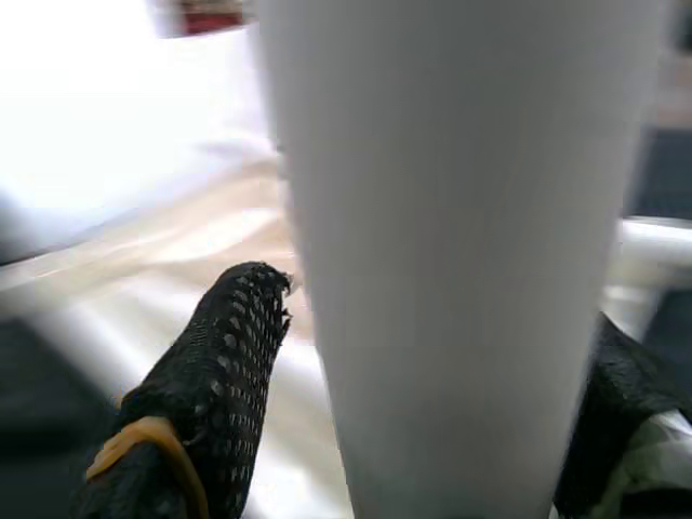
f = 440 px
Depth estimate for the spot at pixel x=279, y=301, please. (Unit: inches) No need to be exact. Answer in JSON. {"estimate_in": 4}
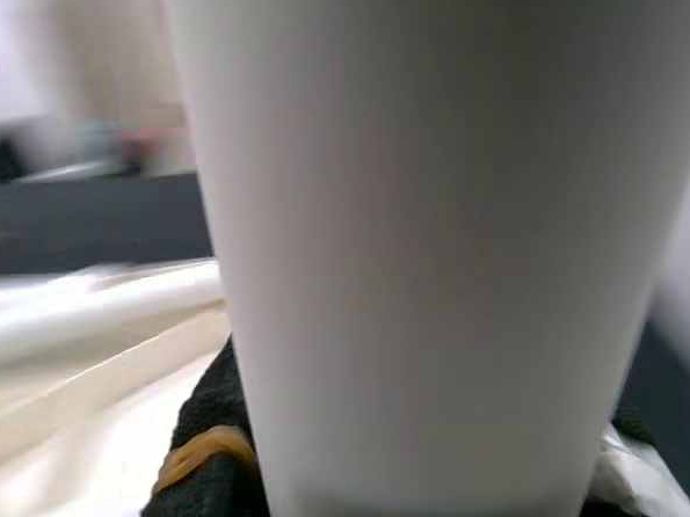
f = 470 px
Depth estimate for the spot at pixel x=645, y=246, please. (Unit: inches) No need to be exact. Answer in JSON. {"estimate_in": 2}
